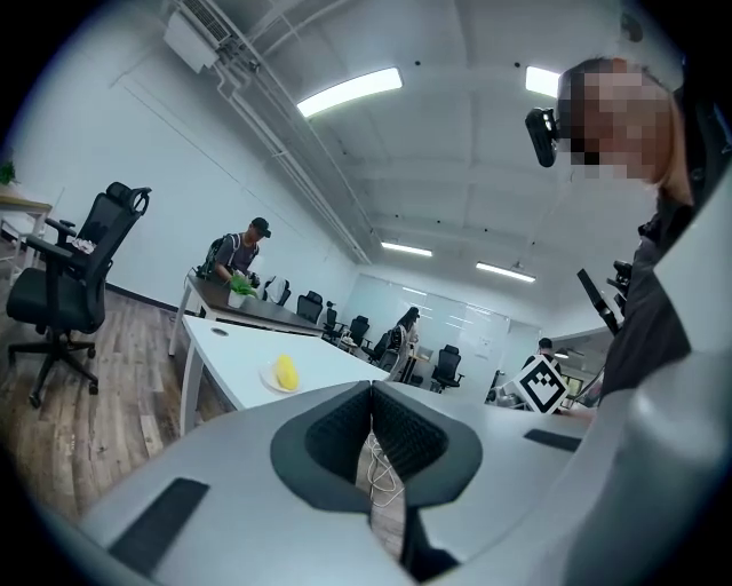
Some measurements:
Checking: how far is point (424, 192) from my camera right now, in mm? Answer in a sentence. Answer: The distance from the camera to point (424, 192) is 3180 millimetres.
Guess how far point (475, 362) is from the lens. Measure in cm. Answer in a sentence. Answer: The z-distance from the camera to point (475, 362) is 351.2 centimetres.
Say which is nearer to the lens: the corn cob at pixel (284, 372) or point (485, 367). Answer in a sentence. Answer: In the comparison between the corn cob at pixel (284, 372) and point (485, 367), the closer to the camera is the corn cob at pixel (284, 372).
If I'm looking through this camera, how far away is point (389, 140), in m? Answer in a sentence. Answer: Point (389, 140) has a depth from the camera of 2.369 metres.
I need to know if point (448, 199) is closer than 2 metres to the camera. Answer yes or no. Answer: no
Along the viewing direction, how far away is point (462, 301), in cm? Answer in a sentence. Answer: From the lens, point (462, 301) is about 405.4 centimetres away.
